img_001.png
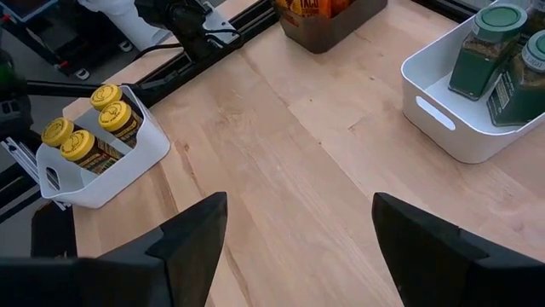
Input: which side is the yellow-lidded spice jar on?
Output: left
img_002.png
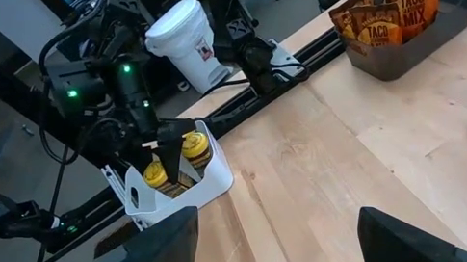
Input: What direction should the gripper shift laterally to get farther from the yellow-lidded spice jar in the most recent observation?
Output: right
